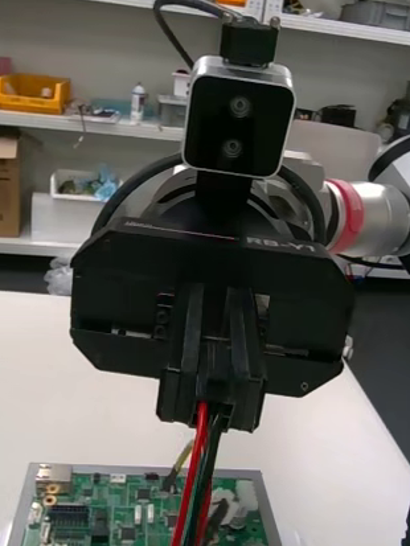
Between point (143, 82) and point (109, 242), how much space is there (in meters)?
2.931

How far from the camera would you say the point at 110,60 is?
2847 millimetres

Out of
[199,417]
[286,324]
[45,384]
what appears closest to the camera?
[199,417]

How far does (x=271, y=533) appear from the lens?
396 millimetres

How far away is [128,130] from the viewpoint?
8.559 feet

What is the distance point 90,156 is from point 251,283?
288.8 cm

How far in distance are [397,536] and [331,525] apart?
76 millimetres

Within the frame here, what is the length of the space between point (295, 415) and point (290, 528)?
0.213 m

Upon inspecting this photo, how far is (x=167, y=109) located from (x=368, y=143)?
1.046 m

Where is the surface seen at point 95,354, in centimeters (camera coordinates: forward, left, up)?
(22.2, 4.7, -3.5)

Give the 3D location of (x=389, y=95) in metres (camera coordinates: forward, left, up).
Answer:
(3.176, -1.132, 1.091)

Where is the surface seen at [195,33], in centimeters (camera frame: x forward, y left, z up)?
(277.4, 5.4, 130.0)

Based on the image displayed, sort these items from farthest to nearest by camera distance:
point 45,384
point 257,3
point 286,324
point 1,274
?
1. point 1,274
2. point 257,3
3. point 45,384
4. point 286,324

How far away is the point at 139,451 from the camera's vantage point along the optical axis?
660mm

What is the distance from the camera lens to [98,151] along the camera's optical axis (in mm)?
2932

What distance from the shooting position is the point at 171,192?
26.7cm

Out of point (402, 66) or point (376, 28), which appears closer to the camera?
point (376, 28)

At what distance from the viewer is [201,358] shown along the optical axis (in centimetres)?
16.1

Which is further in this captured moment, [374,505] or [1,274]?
[1,274]

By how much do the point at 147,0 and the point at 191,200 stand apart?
8.075ft

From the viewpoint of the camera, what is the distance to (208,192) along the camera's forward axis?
0.247m

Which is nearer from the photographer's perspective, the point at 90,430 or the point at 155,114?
the point at 90,430

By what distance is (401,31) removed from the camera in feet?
8.570
